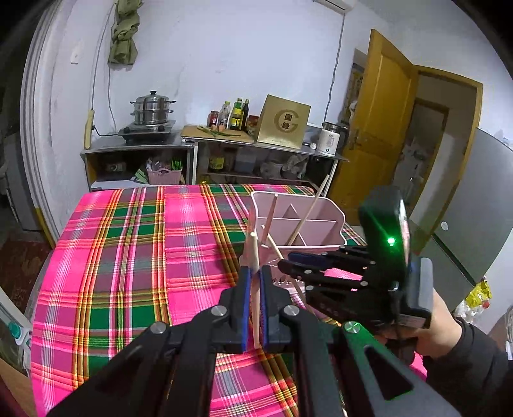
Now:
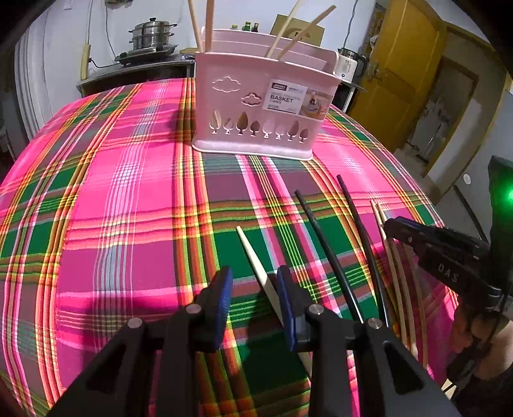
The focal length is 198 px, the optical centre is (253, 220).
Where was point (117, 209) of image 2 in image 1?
hidden
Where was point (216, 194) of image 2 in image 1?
hidden
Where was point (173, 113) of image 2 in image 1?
[214, 248]
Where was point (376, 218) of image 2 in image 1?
hidden
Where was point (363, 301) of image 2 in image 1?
hidden
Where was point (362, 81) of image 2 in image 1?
[345, 151]
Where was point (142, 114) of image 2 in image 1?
[186, 247]
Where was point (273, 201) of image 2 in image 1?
hidden
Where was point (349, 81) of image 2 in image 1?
[333, 154]
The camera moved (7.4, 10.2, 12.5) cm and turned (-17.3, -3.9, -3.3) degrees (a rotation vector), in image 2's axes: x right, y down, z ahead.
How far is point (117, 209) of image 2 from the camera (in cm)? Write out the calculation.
Same point in image 1: hidden, so can't triangulate
Depth by eye ≈ 13.8 cm
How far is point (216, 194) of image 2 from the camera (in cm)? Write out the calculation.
Same point in image 1: hidden, so can't triangulate
Depth by eye ≈ 16.5 cm
